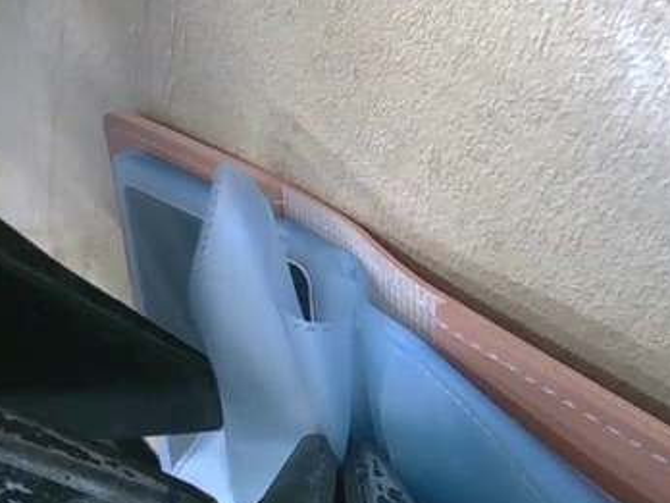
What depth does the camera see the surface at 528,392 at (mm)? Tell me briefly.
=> The depth of the surface at 528,392 is 104 millimeters.
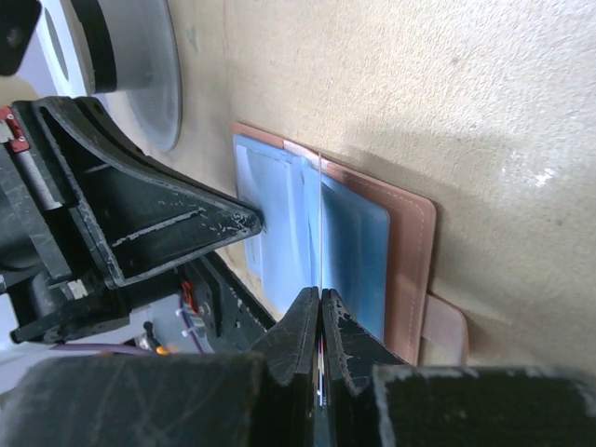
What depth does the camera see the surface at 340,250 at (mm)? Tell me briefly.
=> The depth of the surface at 340,250 is 190 millimeters.
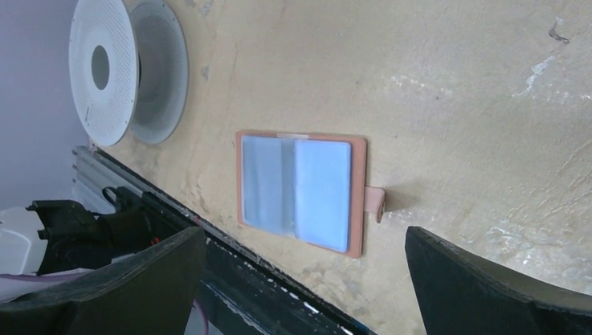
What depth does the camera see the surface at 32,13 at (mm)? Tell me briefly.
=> The depth of the surface at 32,13 is 584 millimeters.
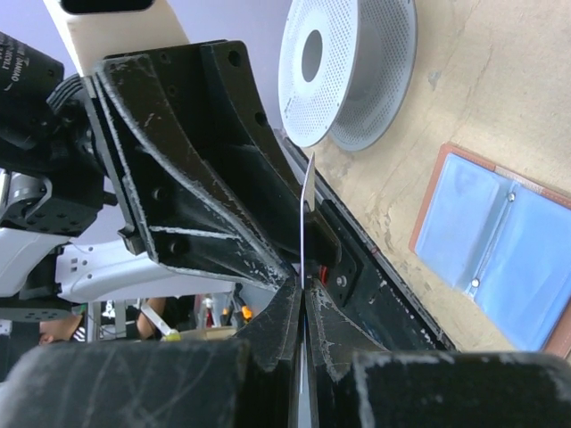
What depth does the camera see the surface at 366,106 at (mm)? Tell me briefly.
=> The depth of the surface at 366,106 is 435 millimeters.
